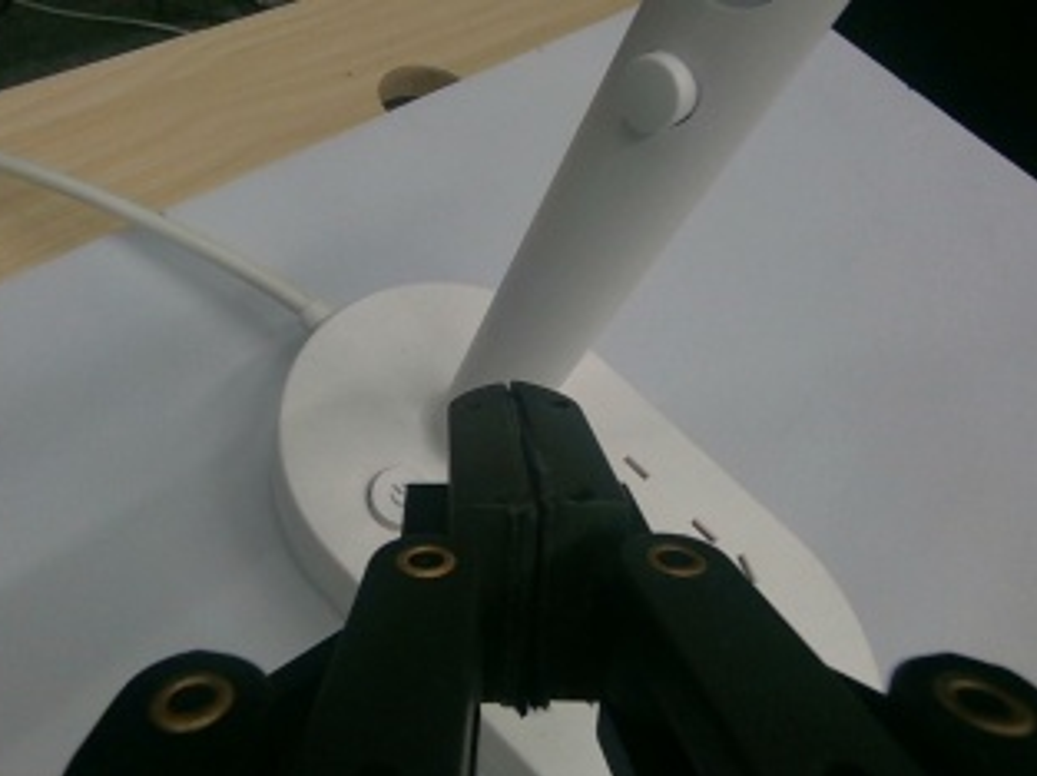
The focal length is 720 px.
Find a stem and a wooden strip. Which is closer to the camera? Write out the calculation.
Stem: pixel (617, 200), depth ~ 10.8 cm
Wooden strip: pixel (71, 114), depth ~ 27.3 cm
Depths: 10.8 < 27.3
Closer: stem
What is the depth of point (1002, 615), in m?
0.24
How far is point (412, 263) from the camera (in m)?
0.25
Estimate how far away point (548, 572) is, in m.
0.08
